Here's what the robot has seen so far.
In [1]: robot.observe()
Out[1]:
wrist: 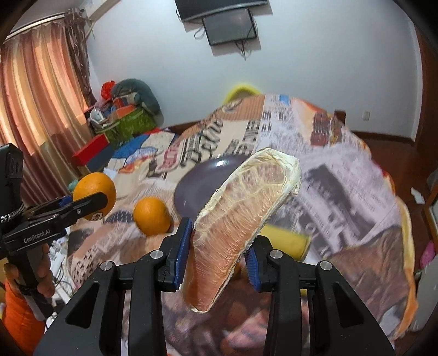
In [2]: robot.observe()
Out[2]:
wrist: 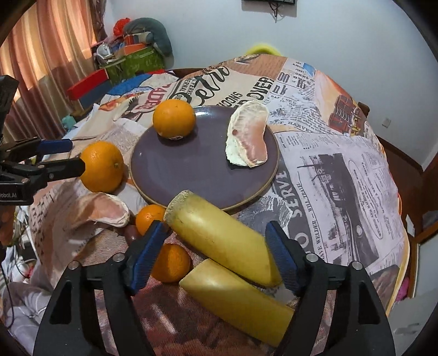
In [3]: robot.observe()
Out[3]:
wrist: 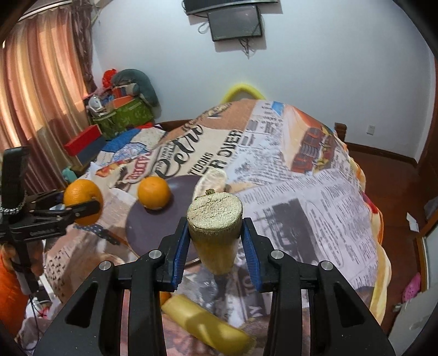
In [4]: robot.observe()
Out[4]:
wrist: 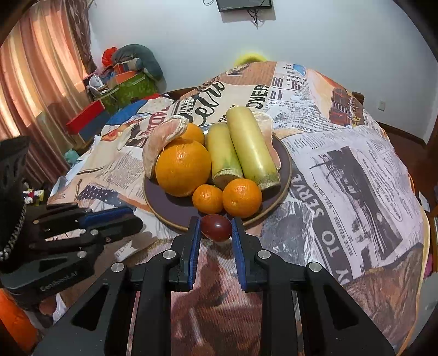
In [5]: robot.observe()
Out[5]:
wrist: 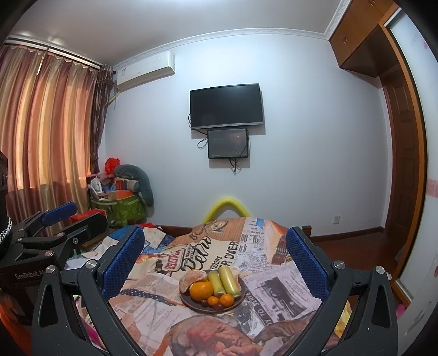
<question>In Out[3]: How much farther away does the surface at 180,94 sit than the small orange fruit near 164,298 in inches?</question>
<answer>About 51.5 in further away.</answer>
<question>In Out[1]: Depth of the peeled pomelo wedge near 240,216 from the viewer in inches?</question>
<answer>It's roughly 3.4 in from the lens.</answer>
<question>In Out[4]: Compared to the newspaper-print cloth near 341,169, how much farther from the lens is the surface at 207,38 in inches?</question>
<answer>The surface at 207,38 is 33.5 in farther back.</answer>
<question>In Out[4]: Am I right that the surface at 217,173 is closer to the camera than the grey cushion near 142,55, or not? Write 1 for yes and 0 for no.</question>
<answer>1</answer>
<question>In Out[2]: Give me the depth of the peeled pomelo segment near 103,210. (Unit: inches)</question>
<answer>5.7 in.</answer>
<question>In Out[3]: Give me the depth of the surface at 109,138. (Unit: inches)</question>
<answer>It's roughly 59.7 in from the lens.</answer>
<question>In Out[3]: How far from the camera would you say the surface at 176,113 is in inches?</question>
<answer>Approximately 64.2 in.</answer>
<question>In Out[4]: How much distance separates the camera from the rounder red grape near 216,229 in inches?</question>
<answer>Roughly 4.7 in.</answer>
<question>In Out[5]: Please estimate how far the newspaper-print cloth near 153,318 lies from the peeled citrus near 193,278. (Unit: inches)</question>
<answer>Around 6.4 in.</answer>
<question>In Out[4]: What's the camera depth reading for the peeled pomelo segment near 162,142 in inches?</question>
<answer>Somewhere near 7.1 in.</answer>
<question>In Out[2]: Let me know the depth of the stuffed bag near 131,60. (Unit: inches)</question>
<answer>Somewhere near 41.4 in.</answer>
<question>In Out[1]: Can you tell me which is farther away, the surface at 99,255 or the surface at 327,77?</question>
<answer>The surface at 327,77.</answer>
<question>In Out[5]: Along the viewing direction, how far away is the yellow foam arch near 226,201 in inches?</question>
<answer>That's 67.6 in.</answer>
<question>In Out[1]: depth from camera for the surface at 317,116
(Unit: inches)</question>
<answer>About 19.2 in from the camera.</answer>
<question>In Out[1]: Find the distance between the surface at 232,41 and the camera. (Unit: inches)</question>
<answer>39.0 in, roughly.</answer>
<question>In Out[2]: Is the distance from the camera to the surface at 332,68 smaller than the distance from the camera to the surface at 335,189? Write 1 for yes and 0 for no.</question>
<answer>0</answer>
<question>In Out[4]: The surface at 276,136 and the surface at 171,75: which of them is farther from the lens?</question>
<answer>Probably the surface at 171,75.</answer>
